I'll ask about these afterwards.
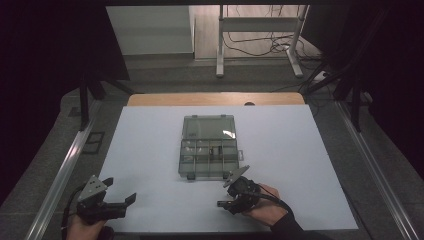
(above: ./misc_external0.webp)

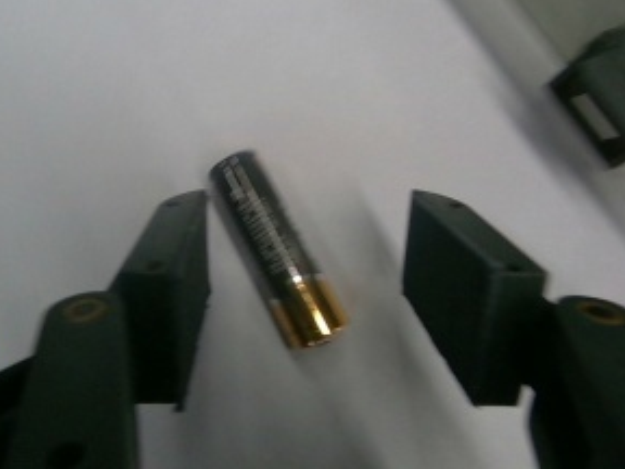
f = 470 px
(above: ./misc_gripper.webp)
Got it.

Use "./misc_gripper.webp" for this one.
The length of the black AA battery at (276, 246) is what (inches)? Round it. Around 2 in long.
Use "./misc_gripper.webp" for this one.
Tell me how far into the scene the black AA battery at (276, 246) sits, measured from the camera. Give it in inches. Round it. Close to 4 in.
